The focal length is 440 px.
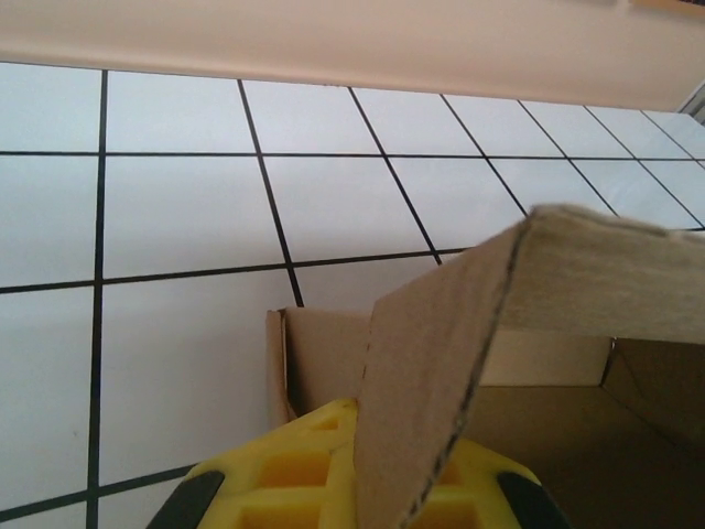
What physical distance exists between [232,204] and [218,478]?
9.06 inches

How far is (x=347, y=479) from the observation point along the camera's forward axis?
6.3 cm

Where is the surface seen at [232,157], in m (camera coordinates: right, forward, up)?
(-0.082, 0.303, 0.076)

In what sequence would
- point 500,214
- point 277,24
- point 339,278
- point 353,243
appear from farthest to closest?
1. point 277,24
2. point 500,214
3. point 353,243
4. point 339,278

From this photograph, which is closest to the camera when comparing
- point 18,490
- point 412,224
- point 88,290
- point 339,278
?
point 18,490

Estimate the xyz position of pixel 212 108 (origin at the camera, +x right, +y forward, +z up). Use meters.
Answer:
(-0.105, 0.330, 0.120)

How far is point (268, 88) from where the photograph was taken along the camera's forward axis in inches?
14.33

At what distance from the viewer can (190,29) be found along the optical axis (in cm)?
35.2

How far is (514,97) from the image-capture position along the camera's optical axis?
49.6 centimetres

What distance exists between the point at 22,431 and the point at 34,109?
21.6 cm

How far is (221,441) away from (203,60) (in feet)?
1.042

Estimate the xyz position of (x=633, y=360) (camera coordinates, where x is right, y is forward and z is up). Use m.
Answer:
(0.154, 0.235, -0.051)

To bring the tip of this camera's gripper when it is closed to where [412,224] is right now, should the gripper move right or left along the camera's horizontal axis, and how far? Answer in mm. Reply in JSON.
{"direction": "right", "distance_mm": 42}

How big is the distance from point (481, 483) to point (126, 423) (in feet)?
0.558

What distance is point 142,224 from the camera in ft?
0.815

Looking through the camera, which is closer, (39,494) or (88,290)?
(39,494)

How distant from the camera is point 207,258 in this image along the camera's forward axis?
0.245 m

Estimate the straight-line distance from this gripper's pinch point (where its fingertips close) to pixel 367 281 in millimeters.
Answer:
172

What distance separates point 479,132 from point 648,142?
0.775 ft

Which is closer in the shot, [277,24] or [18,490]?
[18,490]

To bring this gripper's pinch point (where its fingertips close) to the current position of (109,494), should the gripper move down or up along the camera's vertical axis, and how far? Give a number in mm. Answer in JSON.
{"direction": "down", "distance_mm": 54}

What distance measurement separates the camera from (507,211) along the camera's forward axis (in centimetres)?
34.4

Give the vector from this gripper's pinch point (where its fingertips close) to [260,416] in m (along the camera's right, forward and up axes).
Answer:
(-0.043, 0.106, -0.034)

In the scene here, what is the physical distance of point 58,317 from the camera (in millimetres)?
203

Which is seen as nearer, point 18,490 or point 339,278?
point 18,490

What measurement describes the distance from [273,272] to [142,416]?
10.0cm

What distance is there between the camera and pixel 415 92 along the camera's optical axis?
0.459 meters
